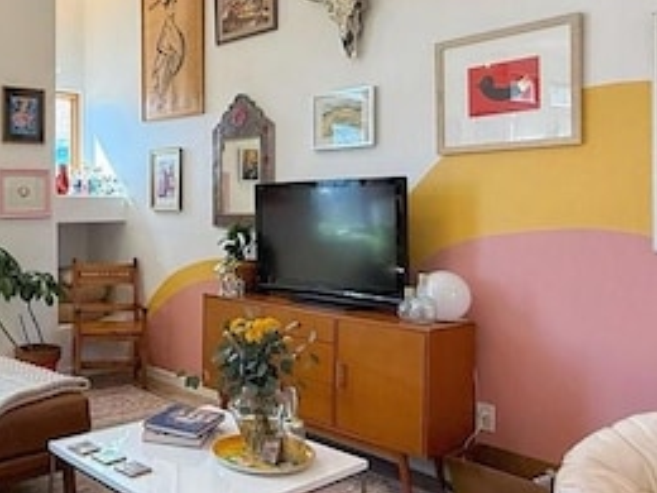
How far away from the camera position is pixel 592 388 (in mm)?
3177

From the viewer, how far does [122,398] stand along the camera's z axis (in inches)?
182

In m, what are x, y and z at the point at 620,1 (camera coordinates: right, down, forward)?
(1.11, -0.97, 3.03)

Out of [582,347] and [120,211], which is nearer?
[582,347]

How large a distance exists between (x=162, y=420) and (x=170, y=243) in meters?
2.48

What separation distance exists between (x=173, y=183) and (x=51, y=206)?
3.05 feet

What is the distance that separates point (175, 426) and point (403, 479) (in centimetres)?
114

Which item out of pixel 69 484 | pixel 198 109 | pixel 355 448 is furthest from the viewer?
pixel 198 109

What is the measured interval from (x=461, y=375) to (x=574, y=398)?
0.45 meters

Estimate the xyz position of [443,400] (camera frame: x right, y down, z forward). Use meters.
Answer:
(0.46, 0.67, 3.29)

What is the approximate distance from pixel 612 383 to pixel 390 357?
2.83 feet

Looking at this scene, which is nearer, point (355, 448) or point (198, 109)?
point (355, 448)

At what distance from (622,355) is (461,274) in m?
0.75

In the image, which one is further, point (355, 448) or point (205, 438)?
point (355, 448)

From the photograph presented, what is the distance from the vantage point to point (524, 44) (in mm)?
3267

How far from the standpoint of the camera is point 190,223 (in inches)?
191

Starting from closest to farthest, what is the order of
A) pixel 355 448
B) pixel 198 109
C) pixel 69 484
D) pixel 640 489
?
1. pixel 640 489
2. pixel 69 484
3. pixel 355 448
4. pixel 198 109

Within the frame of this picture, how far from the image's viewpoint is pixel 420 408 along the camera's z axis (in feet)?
10.5

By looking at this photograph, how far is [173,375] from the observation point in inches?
195

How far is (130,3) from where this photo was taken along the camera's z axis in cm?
522

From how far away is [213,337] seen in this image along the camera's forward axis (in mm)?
4120

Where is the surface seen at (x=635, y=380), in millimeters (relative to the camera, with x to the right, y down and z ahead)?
(1147, 512, 3072)

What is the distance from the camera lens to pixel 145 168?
5158 millimetres
